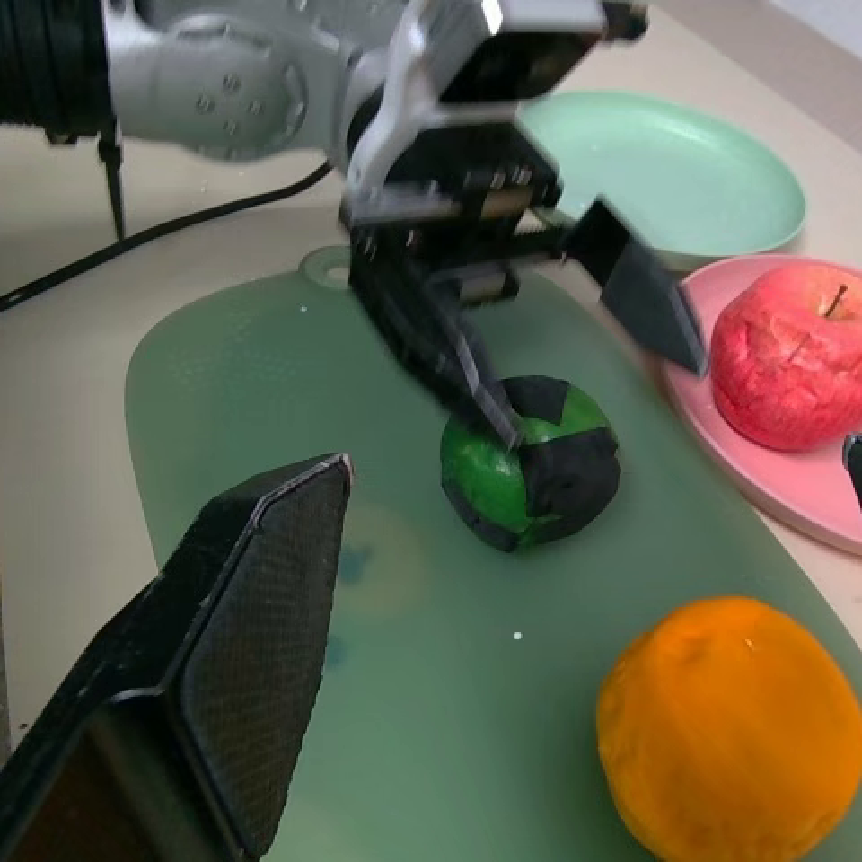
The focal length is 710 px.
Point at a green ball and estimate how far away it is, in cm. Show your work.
Location: (532, 494)
Edge pixels: (460, 517), (600, 411)
Size in pixels = √((600 − 460)² + (517 − 411)²) = 176 px
Actual size ≈ 6.0 cm
Depth = focal length × actual size ÷ size in pixels = 710 × 6.0 ÷ 176 = 24.2 cm
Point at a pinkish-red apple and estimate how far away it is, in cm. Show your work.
Location: (803, 345)
Edge pixels: (807, 263), (807, 449)
Size in pixels = 449 − 263 = 186 px
Actual size ≈ 8.1 cm
Depth = focal length × actual size ÷ size in pixels = 710 × 8.1 ÷ 186 = 30.9 cm
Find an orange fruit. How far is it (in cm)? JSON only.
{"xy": [728, 717], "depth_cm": 17.7}
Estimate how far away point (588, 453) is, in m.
0.231
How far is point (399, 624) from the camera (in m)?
0.231
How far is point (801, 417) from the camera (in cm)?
29.5
